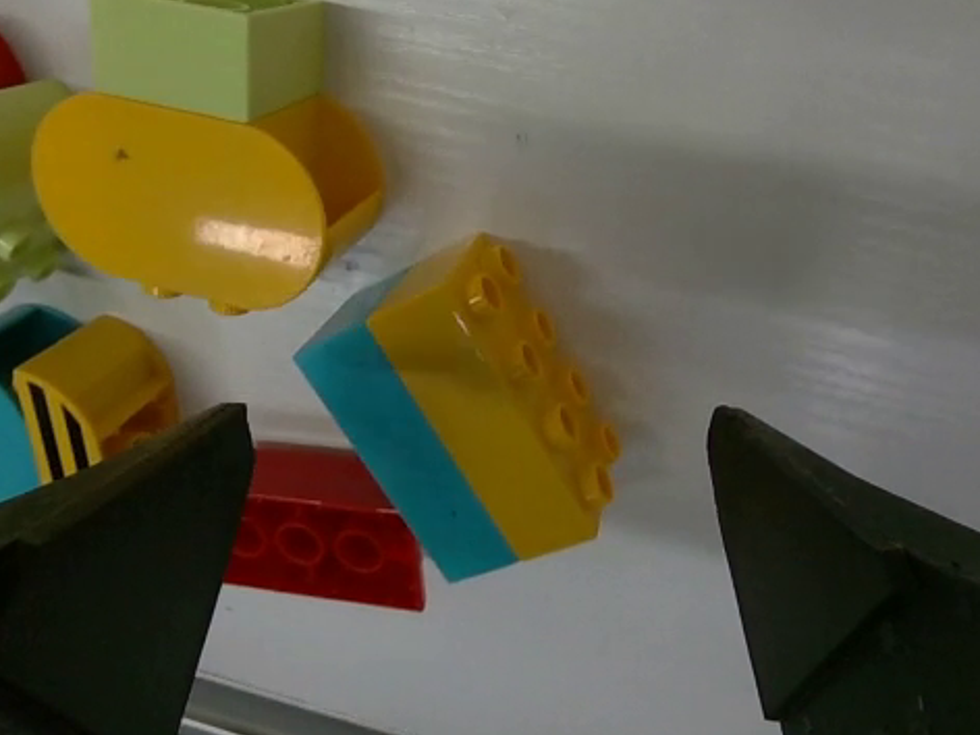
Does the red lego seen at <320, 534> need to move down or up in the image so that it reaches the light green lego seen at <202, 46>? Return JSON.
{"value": "up"}
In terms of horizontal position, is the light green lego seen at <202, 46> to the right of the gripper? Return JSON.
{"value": false}
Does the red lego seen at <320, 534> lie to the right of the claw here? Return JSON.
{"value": false}
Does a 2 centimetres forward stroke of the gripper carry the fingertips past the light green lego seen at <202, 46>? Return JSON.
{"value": false}
